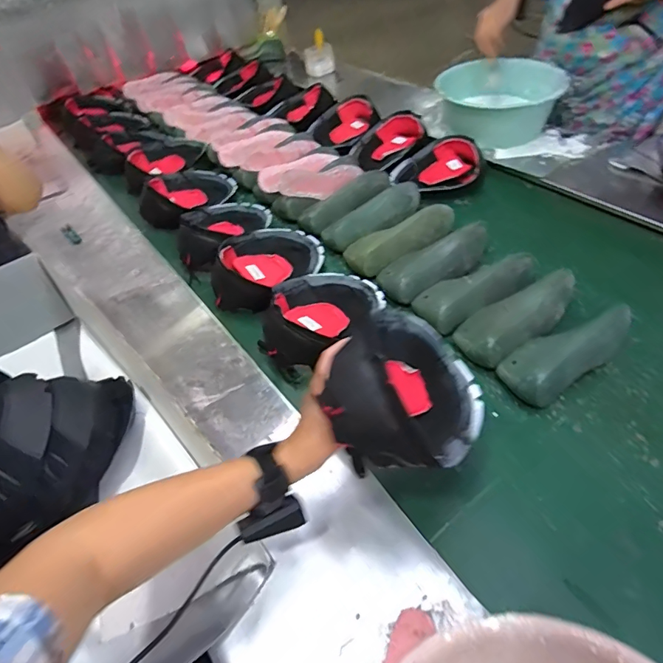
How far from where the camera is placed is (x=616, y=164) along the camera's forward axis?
3.415 feet

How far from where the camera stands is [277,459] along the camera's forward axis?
0.439m

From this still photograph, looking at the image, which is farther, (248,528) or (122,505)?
(248,528)

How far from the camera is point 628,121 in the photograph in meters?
1.159

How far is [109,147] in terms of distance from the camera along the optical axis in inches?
53.92

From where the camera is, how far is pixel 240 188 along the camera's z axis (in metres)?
1.170

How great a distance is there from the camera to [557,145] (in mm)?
1125

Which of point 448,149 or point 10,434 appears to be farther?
point 448,149

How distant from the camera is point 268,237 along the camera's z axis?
0.943 metres

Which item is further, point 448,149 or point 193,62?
point 193,62

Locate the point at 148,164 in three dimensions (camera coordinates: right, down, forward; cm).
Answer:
(-52.3, -47.6, 127.6)

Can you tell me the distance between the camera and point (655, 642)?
0.453 m

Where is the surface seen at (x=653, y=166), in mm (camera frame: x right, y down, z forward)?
(723, -370, 1005)

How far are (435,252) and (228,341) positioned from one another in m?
0.410

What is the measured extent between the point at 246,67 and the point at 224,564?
1.759 meters

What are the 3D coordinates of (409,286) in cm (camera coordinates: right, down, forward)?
(14.1, -8.1, 81.4)

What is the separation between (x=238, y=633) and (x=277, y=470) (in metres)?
0.190

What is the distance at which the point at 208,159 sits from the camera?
1245 mm

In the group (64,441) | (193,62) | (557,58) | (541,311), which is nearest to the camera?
(64,441)

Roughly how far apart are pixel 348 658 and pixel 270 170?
3.227 feet

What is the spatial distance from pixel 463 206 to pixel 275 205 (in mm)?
439

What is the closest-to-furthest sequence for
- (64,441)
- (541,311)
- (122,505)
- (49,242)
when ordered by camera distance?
(122,505)
(64,441)
(541,311)
(49,242)

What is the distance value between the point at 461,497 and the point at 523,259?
0.446 m
